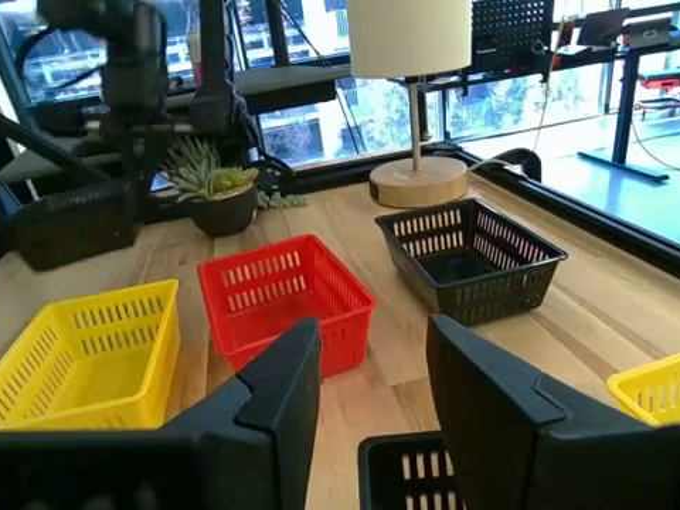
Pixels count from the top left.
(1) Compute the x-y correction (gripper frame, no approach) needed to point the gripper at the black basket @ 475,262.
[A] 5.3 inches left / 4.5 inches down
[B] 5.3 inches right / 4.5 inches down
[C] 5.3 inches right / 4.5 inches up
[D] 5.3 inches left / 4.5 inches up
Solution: [B] 5.3 inches right / 4.5 inches down
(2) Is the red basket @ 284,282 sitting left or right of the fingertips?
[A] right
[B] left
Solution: [B] left
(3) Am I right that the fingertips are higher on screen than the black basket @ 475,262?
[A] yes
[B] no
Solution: [B] no
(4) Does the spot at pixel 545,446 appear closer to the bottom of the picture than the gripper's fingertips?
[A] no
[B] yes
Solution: [B] yes
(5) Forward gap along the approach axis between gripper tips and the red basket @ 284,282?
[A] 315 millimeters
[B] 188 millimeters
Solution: [A] 315 millimeters
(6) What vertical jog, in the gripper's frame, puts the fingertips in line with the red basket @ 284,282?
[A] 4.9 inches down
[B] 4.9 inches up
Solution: [A] 4.9 inches down
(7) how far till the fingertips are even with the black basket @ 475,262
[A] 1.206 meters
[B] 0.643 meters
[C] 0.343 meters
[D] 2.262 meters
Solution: [C] 0.343 meters
